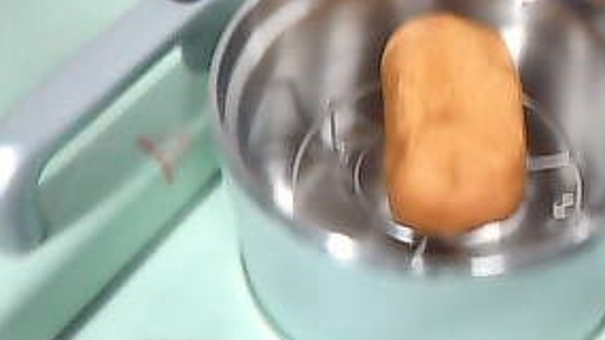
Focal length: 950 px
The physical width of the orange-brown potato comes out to 48 millimetres.
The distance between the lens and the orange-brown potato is 310 millimetres.
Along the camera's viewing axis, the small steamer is 293 millimetres out.
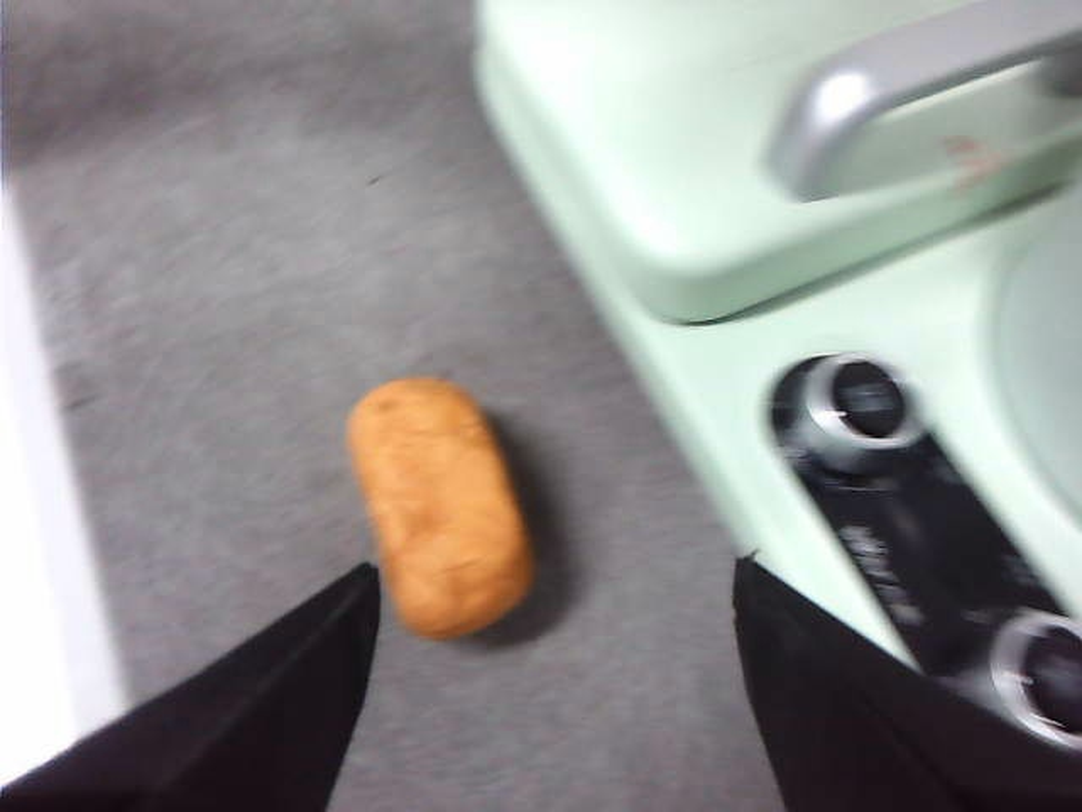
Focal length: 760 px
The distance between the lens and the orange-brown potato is 240 millimetres.
